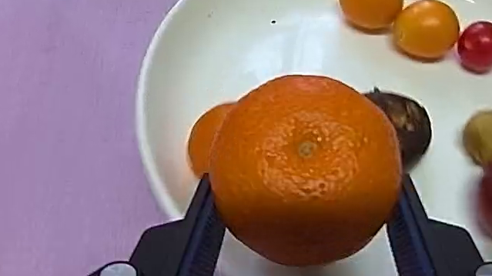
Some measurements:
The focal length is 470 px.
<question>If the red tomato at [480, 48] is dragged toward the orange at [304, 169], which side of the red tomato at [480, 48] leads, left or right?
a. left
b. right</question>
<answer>a. left</answer>
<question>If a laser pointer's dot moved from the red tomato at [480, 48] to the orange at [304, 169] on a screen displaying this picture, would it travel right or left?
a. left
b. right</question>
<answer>a. left</answer>
